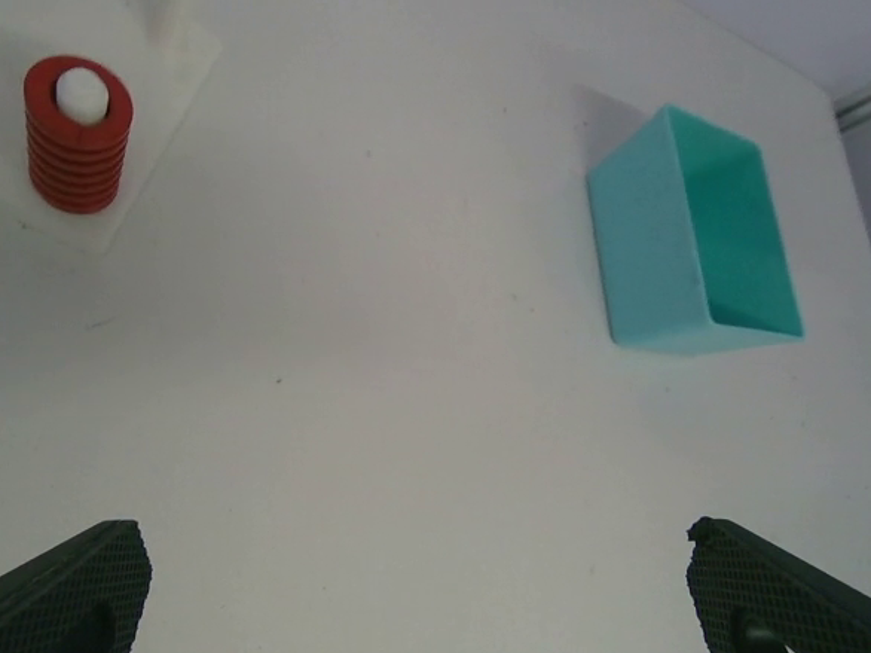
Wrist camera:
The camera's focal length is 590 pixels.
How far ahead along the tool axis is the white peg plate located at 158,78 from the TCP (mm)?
208 millimetres ahead.
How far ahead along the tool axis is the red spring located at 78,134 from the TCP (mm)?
116 millimetres ahead.
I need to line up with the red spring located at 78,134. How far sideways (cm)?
10.1 centimetres left.
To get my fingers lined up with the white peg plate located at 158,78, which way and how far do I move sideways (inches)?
Best guess: 4.3 inches left.
